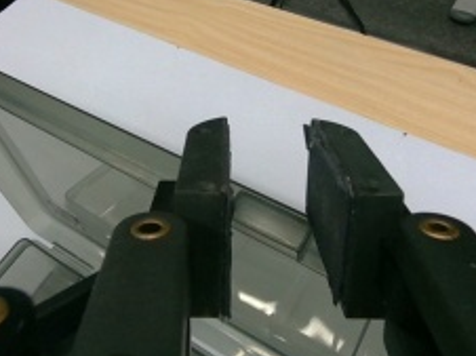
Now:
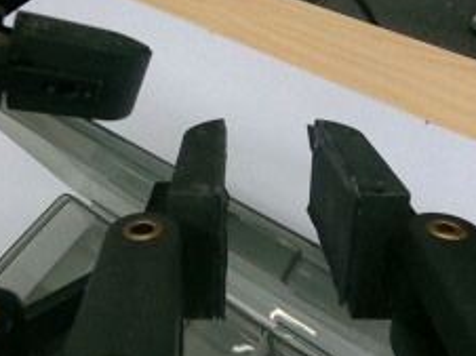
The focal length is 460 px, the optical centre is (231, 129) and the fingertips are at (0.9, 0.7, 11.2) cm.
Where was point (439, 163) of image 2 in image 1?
[418, 177]
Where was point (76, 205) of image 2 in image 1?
[36, 249]
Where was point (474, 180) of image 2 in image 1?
[456, 193]
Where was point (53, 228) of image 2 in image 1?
[20, 267]
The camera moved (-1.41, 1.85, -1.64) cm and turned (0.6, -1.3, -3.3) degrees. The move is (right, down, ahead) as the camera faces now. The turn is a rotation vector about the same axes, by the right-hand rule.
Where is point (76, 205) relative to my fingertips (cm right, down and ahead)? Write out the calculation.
In image 1: (36, 249)
Lens distortion: small
With the camera's turn undone = (36, 249) rotated by (-0.6, 1.3, 3.3) degrees = (41, 242)
Disparity in y = 242 − 205 = 37 px
Pixels from centre = 242 − 129 = 113 px
Depth = (focal length × move down − pixels from centre × move ahead) / disparity = (460 × 1.85 − 113 × (-1.64)) / 37 = (851 − (-185.32)) / 37 = 1036.32 / 37 = 28.0 cm
Right of the camera = (x − centre x) × depth / focal length = (76 − 231) × 28.0 / 460 = -9.4 cm
Down from the camera = (y − centre y) × depth / focal length = (205 − 129) × 28.0 / 460 = 4.6 cm
From the fingertips = (right, down, depth) − fingertips = (-9.4, 4.6, 28.0) − (0.9, 0.7, 11.2) = (-10.3, 3.9, 16.8) cm
Would the fingertips close on that exact spot? no
